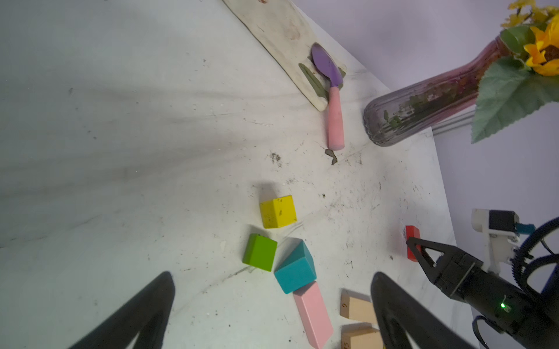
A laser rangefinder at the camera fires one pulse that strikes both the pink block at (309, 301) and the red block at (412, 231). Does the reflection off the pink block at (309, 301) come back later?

No

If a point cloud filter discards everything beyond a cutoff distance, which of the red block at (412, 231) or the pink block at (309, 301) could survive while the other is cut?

The pink block

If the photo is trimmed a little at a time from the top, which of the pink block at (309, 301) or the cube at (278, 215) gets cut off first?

The cube

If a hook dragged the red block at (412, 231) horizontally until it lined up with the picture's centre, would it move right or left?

Left

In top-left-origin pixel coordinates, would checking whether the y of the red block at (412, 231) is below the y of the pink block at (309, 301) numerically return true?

Yes

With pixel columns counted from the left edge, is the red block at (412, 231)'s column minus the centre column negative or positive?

Positive

